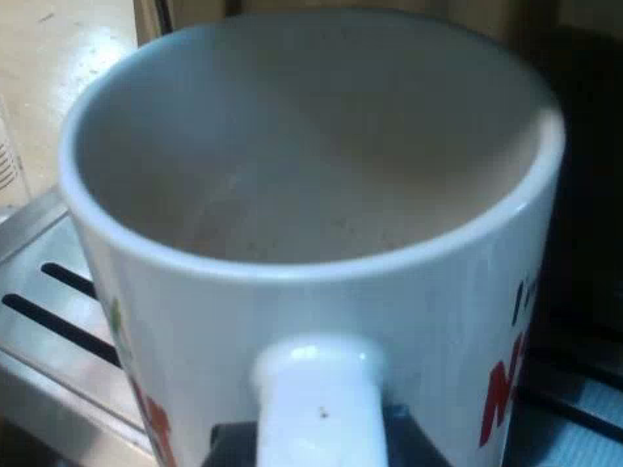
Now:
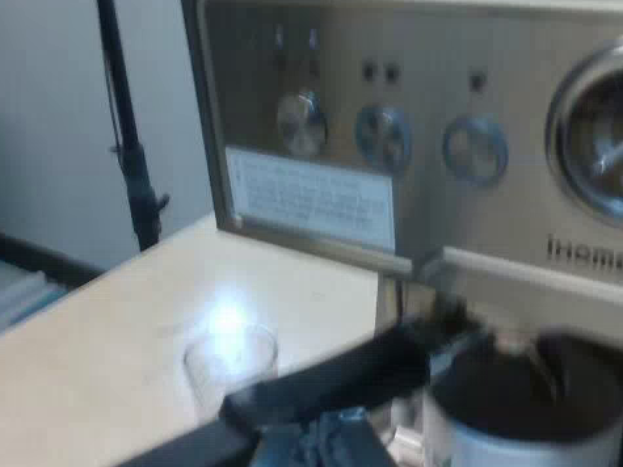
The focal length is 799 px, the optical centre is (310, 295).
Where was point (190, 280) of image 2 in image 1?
out of view
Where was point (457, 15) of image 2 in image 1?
out of view
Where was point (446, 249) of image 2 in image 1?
out of view
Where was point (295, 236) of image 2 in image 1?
out of view
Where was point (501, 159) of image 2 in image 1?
out of view
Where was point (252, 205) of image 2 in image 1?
out of view
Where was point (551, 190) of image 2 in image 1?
out of view
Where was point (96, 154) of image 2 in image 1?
out of view
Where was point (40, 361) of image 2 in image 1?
out of view
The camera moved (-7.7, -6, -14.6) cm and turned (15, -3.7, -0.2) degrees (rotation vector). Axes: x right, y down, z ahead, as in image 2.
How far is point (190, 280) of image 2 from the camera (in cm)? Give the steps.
Same point in image 1: out of view, so can't triangulate
Depth ≈ 75.1 cm
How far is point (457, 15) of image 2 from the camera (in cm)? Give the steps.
Same point in image 1: out of view, so can't triangulate
Depth ≈ 20.9 cm
